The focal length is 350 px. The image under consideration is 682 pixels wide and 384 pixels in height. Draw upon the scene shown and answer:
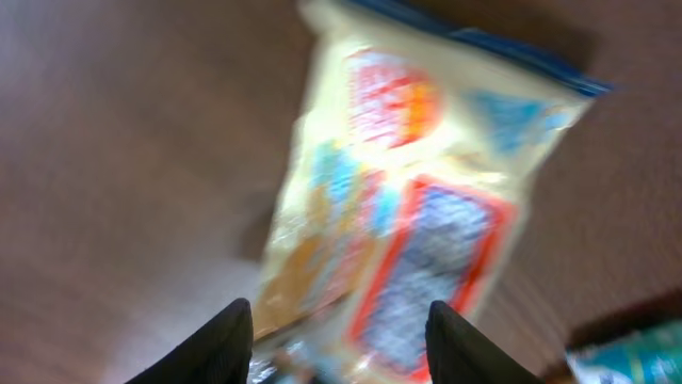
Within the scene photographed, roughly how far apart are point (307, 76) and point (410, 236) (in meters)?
0.107

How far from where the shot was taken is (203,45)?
0.515ft

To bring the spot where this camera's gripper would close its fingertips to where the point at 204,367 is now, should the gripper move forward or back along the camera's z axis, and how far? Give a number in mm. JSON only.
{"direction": "back", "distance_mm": 31}

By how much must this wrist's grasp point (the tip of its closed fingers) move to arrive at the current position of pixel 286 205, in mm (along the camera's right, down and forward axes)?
(-29, -27, 100)

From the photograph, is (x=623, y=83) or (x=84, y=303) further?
(x=84, y=303)

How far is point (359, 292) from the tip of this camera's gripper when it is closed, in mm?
127

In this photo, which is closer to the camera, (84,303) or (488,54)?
(488,54)

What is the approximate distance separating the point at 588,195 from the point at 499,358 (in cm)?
18.4

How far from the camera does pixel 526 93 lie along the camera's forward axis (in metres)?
0.165

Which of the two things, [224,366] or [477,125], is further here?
[477,125]

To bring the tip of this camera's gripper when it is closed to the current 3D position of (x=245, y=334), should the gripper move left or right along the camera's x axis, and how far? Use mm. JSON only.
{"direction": "left", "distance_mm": 24}

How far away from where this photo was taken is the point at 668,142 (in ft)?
0.619

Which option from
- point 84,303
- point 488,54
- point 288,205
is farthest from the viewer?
point 84,303

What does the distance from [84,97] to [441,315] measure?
0.184 m

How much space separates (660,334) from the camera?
22.7 centimetres

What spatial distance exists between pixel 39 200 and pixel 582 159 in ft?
0.985

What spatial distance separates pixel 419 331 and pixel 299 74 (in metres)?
0.177

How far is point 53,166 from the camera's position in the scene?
0.589 feet

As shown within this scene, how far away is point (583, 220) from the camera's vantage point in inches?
8.22

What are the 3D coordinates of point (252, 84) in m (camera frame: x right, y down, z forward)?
(-0.041, -0.051, 0.166)

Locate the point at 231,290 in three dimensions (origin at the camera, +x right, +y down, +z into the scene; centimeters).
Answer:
(-6.8, 6.4, 22.1)

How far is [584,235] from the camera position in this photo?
0.701ft

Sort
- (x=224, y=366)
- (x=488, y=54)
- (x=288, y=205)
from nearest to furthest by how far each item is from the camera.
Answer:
1. (x=224, y=366)
2. (x=488, y=54)
3. (x=288, y=205)

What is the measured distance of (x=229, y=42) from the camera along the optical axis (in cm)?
15.7

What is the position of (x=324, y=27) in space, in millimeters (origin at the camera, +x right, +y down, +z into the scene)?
(-6, -74, 156)

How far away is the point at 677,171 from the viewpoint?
0.197 meters

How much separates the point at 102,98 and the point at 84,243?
91mm
